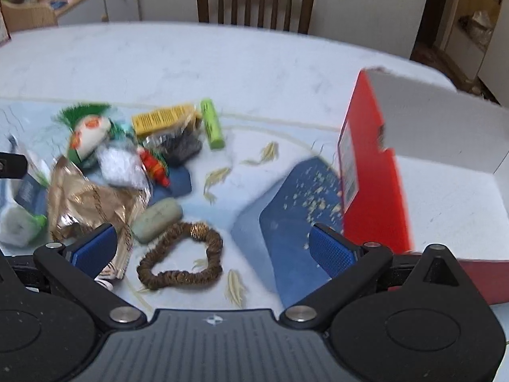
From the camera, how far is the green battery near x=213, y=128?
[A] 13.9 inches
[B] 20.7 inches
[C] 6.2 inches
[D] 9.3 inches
A
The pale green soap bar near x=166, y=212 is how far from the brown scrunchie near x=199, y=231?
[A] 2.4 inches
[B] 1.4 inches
B
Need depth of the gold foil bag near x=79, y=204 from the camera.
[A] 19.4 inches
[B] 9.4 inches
B
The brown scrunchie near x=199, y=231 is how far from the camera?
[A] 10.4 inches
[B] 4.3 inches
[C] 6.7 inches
A
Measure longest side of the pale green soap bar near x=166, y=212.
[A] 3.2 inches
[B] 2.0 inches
B
